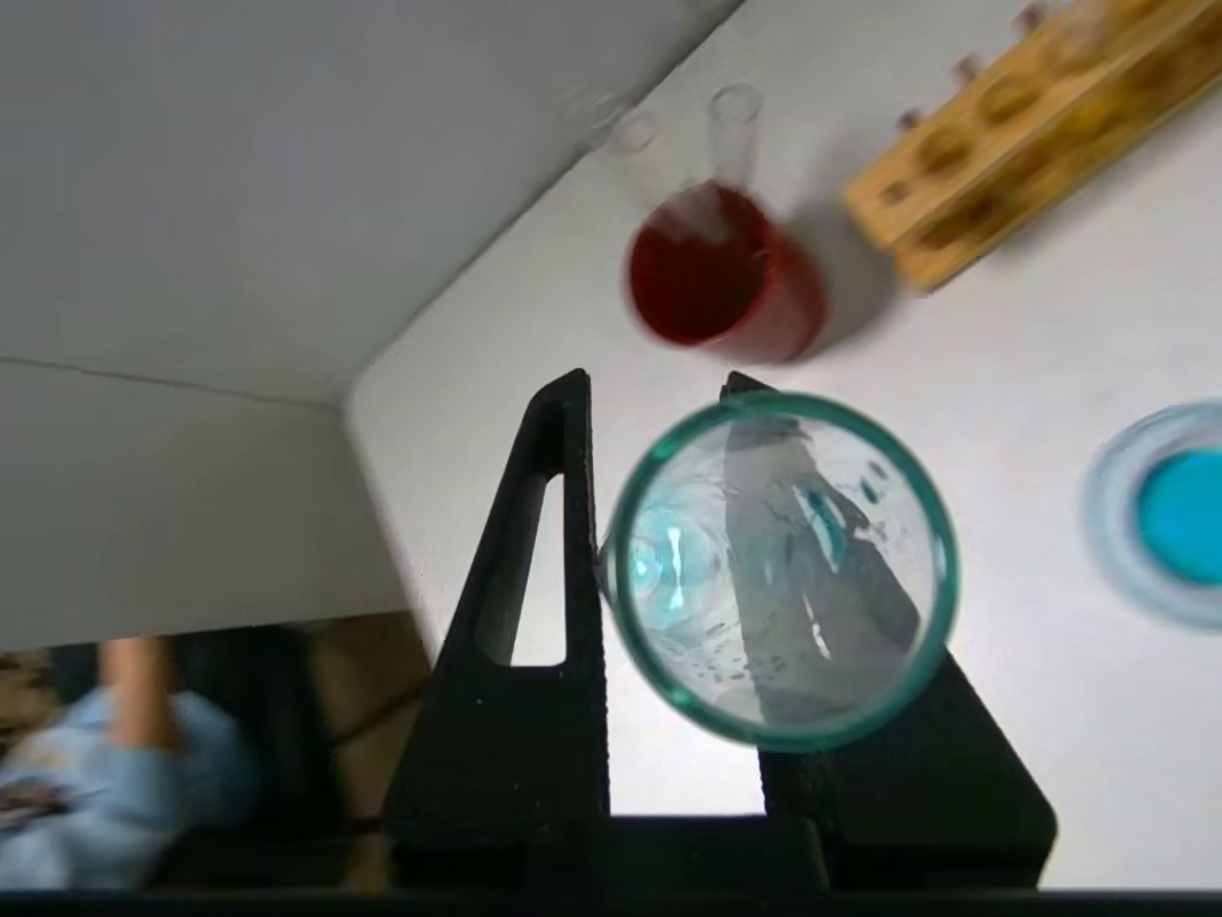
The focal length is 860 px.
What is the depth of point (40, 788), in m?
0.98
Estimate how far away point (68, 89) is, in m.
0.39
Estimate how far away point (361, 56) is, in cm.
44.2
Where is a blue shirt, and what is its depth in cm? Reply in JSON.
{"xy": [140, 795], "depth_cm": 94.0}
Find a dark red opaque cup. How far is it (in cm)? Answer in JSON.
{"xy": [726, 295], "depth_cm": 47.2}
